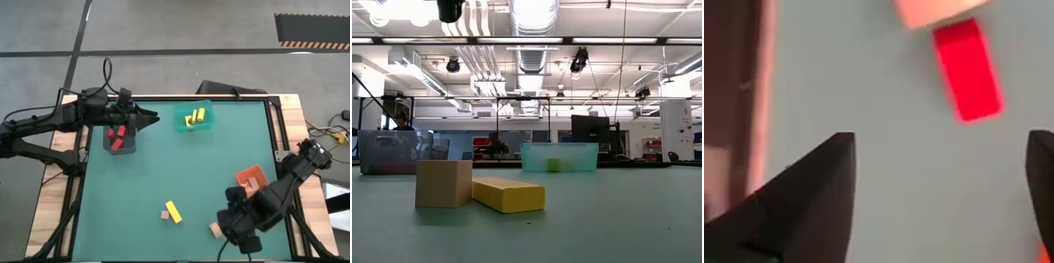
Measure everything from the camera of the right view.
[INFO] distance from camera to the red bar seen at <966, 68>: 11.8 inches.
[INFO] point <748, 92> distance to camera: 13.0 inches.
[INFO] point <906, 119> depth (from camera): 12.8 inches.
[INFO] point <868, 206> or point <781, 244> farther away: Point <868, 206>.
